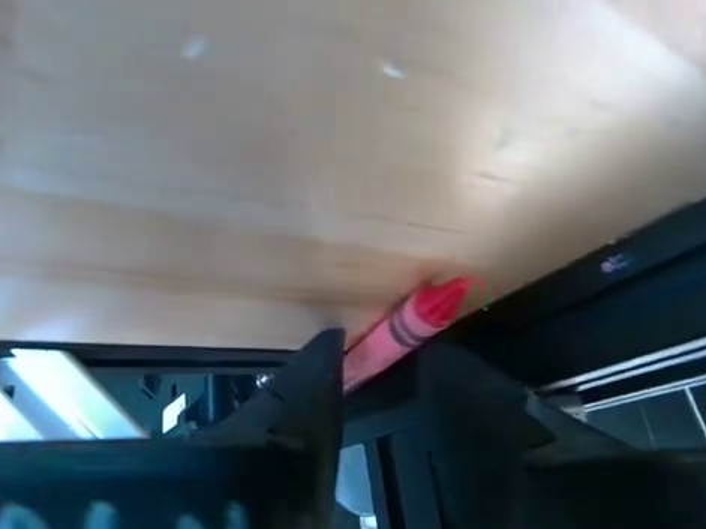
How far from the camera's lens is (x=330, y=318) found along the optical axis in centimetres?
11.5

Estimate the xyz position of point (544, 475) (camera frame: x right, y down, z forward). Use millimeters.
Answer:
(22, 24, 55)

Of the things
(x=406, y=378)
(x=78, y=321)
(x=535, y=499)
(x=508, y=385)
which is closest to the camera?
(x=535, y=499)

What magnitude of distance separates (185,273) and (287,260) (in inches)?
0.71

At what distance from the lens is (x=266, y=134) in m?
0.056

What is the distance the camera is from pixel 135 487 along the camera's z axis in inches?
1.40

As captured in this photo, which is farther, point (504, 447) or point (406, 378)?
point (406, 378)

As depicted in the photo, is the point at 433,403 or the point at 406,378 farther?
the point at 406,378

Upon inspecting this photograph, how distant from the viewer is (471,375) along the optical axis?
0.268 ft

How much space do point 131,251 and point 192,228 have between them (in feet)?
0.039

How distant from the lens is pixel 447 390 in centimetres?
8.5

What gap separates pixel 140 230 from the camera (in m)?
0.071

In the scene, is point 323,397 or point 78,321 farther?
point 78,321

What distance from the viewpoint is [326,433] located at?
0.072 meters

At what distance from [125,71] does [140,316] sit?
6.6 cm

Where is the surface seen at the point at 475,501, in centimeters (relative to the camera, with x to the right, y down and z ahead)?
(1.9, 3.6, 7.4)

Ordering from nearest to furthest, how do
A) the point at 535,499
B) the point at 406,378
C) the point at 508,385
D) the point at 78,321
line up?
1. the point at 535,499
2. the point at 508,385
3. the point at 78,321
4. the point at 406,378

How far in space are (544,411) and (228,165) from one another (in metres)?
0.055

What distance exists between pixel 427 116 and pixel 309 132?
14mm

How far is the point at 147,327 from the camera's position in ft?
0.346

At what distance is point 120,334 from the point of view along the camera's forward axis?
108mm

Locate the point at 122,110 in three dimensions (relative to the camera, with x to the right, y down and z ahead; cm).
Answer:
(-2.4, -1.6, 4.9)

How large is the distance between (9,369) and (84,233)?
6.1 cm
